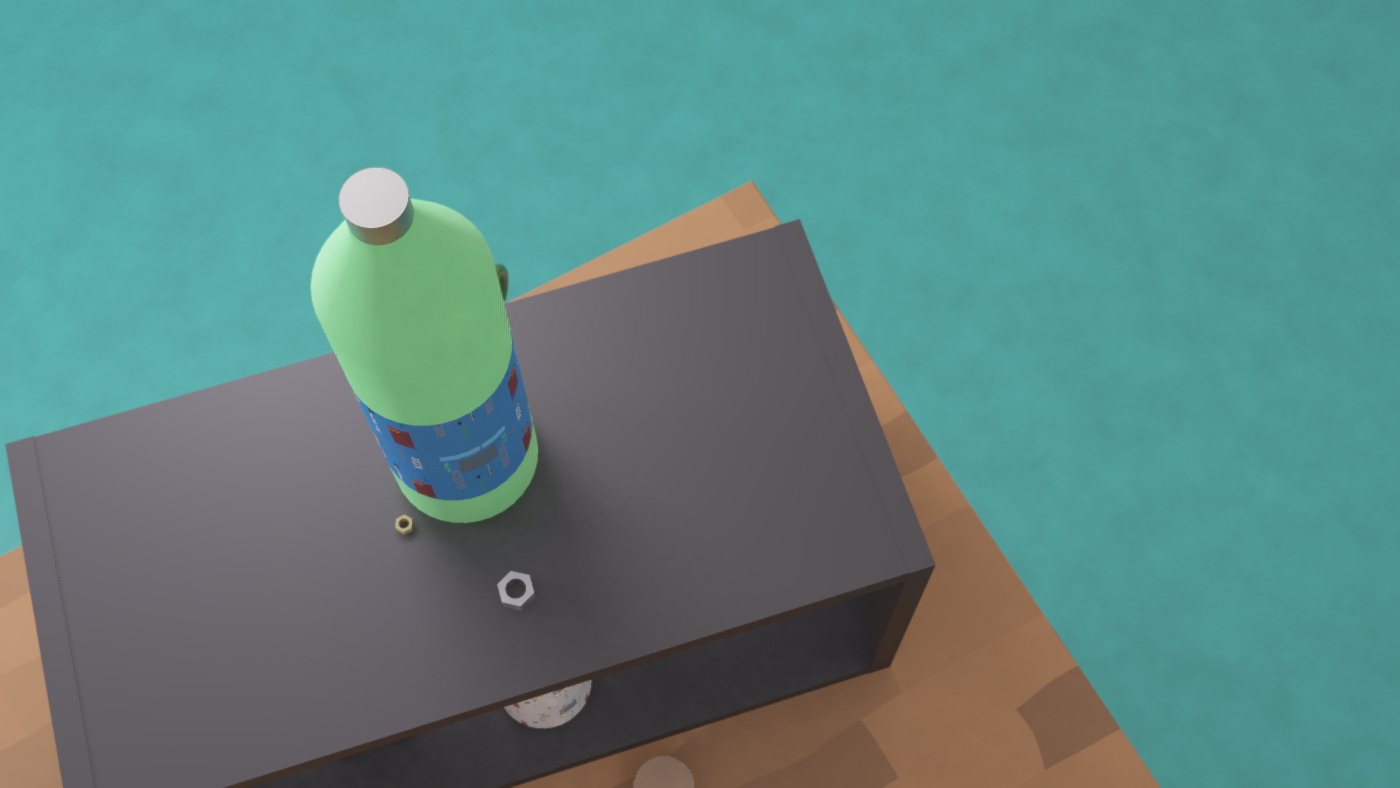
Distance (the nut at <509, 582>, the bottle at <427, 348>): 0.2m.
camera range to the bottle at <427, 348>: 0.8m.
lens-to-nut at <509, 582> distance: 1.0m.
